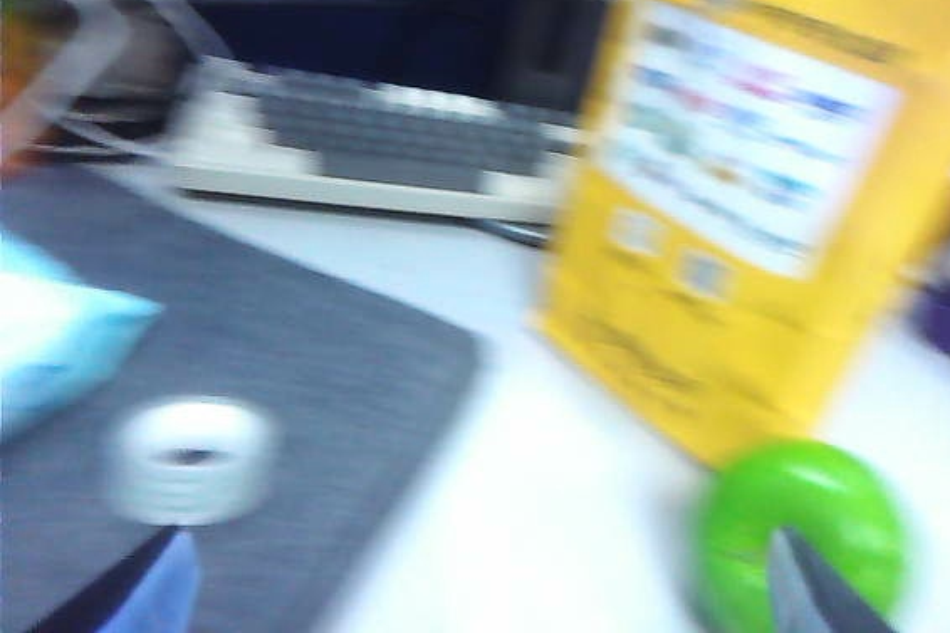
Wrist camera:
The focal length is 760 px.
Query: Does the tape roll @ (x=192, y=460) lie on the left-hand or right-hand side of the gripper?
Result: left
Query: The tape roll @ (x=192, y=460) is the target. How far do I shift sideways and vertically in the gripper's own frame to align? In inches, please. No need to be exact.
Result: left 4 in, down 5 in
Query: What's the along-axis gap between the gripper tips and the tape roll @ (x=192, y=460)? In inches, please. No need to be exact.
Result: 5 in
